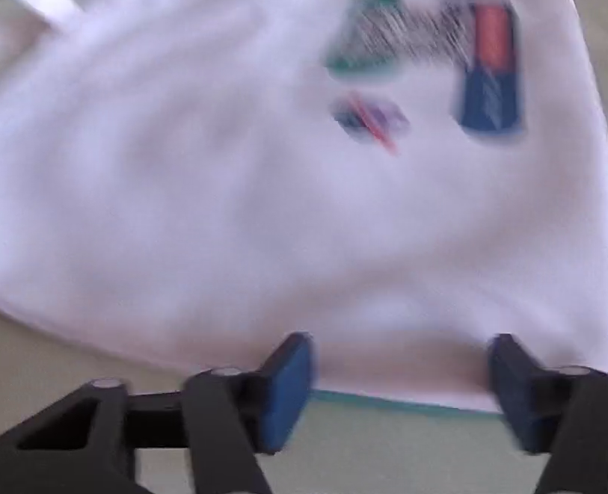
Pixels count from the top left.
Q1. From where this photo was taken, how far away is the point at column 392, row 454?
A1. Somewhere near 0.154 metres.

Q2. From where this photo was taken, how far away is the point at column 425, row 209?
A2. Somewhere near 0.197 metres.

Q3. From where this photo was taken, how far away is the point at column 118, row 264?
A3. Somewhere near 0.226 metres.

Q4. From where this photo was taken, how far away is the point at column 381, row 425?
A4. Somewhere near 0.161 metres.

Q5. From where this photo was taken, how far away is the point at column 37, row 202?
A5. Somewhere near 0.265 metres.

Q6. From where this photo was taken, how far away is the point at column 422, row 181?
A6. Somewhere near 0.207 metres.

